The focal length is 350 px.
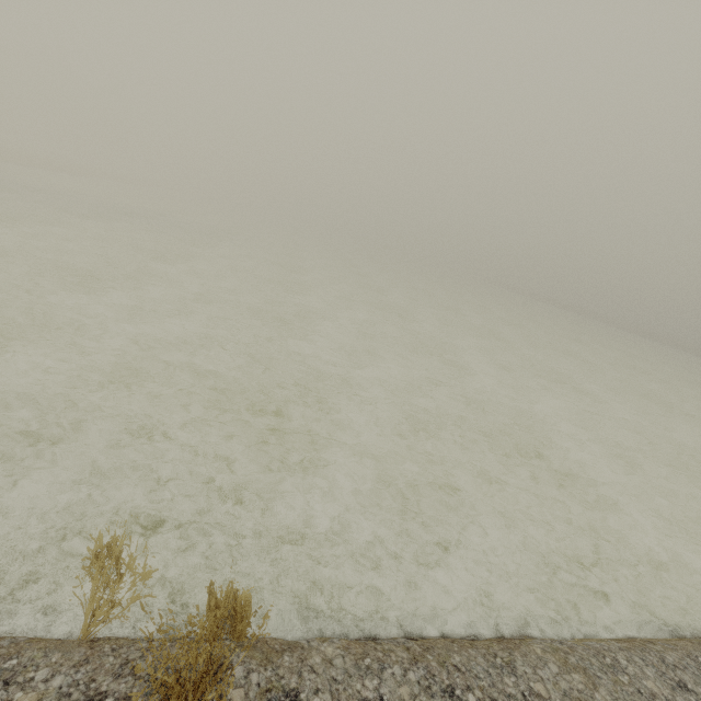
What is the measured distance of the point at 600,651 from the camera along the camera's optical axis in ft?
9.33

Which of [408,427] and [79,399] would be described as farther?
[408,427]

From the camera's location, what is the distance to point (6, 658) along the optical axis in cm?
188

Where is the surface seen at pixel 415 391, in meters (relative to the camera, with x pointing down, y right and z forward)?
(1.12, 1.78, 9.55)

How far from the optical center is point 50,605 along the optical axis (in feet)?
9.56

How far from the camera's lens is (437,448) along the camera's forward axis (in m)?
7.11

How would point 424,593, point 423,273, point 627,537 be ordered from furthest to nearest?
1. point 423,273
2. point 627,537
3. point 424,593

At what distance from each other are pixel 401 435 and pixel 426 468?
0.98 m

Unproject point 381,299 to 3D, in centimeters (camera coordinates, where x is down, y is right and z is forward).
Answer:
(-297, 182, 2042)

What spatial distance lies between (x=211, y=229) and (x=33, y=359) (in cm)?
2326

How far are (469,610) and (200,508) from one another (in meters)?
3.34

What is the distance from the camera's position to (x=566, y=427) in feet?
33.2

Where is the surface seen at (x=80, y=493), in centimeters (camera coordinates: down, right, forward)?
(164, -311, 403)

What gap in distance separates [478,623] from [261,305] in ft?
37.6

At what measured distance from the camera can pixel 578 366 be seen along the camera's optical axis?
61.3ft

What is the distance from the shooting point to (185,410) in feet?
19.7

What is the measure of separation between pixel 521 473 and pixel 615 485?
246 cm

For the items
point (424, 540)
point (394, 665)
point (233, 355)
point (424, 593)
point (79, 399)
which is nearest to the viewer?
point (394, 665)

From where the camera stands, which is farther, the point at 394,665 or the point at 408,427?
the point at 408,427

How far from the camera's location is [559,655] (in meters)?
2.70

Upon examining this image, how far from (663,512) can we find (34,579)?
402 inches

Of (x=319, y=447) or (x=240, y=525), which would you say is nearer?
(x=240, y=525)
